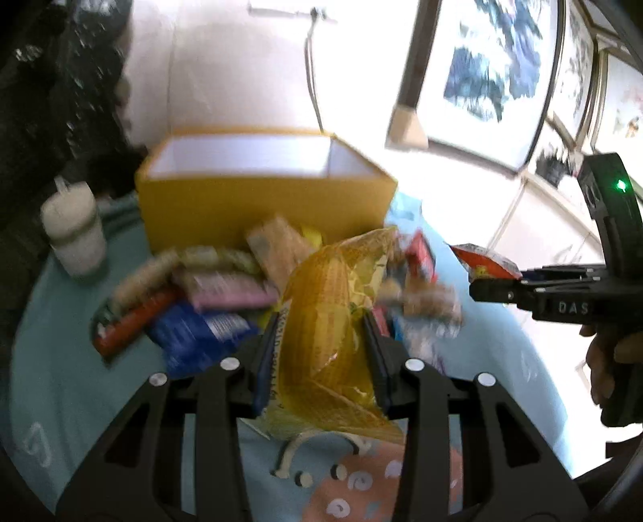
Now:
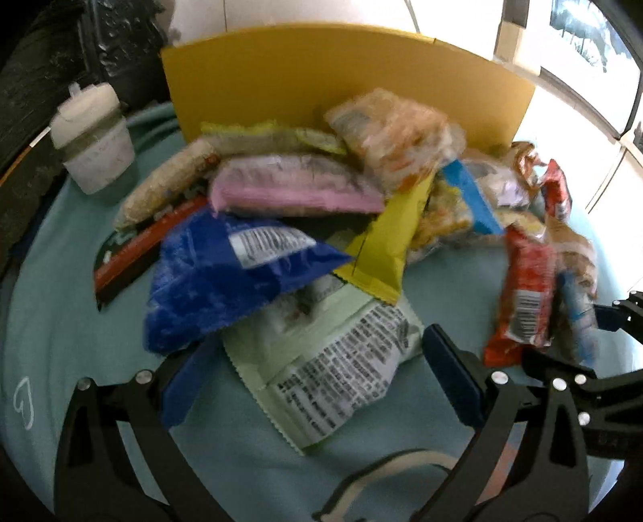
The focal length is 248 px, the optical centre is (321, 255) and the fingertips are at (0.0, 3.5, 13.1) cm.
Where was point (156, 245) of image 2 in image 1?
[144, 323]
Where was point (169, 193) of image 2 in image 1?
[149, 289]
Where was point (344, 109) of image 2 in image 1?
[256, 233]
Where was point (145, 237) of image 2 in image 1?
[134, 317]
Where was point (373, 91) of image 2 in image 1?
[275, 219]
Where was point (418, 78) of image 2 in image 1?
[307, 202]
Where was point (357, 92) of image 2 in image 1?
[265, 218]
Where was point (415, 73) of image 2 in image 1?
[305, 199]
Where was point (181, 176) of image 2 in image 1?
[157, 279]
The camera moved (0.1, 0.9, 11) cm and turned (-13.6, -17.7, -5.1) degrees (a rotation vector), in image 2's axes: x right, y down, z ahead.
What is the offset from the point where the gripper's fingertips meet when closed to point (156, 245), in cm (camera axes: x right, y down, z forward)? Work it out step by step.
In image 1: (144, 323)
Lens distortion: too large to triangulate
Estimated depth ≈ 14.3 cm
Right of the camera ≈ -11.3 cm
Down from the camera ≈ -0.7 cm
Offset = (right, down, depth) - fingertips = (-11.3, -0.7, 14.3) - (0.0, 3.5, 13.1) = (-11.3, -4.2, 1.2) cm
If I closed now, would that point be between the fingertips? no
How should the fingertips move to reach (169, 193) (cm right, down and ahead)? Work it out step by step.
In image 1: (149, 289)
Lens distortion: too large to triangulate
Estimated depth ≈ 14.7 cm
Right of the camera ≈ -10.7 cm
Down from the camera ≈ -4.4 cm
Offset = (right, down, depth) - fingertips = (-10.7, -4.4, 14.7) - (0.0, 3.5, 13.1) = (-10.7, -7.9, 1.6) cm
If I closed now, would that point be between the fingertips? no
